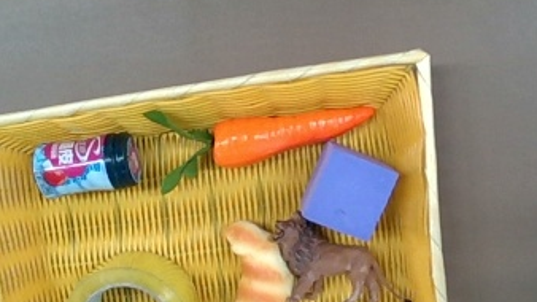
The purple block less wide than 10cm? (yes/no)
yes
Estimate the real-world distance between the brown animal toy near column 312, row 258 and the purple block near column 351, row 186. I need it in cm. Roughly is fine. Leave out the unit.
8
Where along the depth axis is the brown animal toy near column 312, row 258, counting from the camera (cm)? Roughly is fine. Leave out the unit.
53
